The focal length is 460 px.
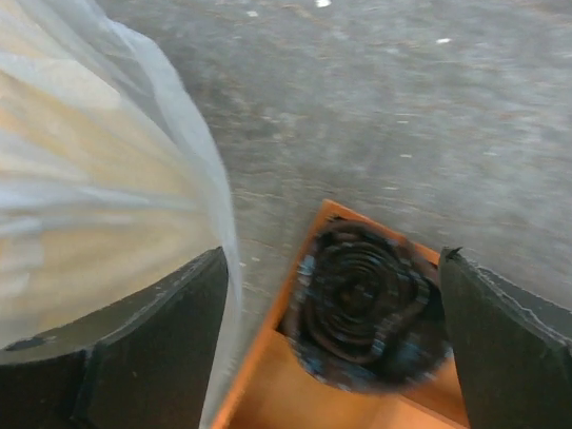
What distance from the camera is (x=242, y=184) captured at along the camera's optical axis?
339 millimetres

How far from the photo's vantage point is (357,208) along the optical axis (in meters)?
0.33

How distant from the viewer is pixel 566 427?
64mm

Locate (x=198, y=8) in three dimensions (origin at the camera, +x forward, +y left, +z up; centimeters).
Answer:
(35.5, 6.6, 15.8)

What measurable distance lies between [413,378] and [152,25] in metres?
0.31

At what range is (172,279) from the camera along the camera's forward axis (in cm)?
11.6

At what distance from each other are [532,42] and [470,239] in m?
0.16

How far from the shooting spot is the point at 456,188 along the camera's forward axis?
327 mm

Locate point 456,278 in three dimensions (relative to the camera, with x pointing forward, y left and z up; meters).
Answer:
(0.125, -0.048, -0.018)

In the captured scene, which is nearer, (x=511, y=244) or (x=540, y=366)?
(x=540, y=366)

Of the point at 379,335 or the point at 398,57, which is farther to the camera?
the point at 398,57

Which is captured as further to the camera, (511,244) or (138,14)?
(138,14)

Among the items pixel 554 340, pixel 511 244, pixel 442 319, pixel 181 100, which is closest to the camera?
pixel 554 340

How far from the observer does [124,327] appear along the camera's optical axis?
87 millimetres

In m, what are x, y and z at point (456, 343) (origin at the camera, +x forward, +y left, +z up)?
(0.126, -0.049, -0.037)

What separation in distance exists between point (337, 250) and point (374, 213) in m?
0.06

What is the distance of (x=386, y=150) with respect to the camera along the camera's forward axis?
334 mm

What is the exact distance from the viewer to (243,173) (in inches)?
13.38

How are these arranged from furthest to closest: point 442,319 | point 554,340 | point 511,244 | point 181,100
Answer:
1. point 181,100
2. point 511,244
3. point 442,319
4. point 554,340

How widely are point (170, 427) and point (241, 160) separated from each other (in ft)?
0.83

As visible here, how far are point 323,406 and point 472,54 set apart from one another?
0.931 feet

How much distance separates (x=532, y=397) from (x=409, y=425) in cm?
26.5

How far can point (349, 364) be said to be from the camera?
0.864ft
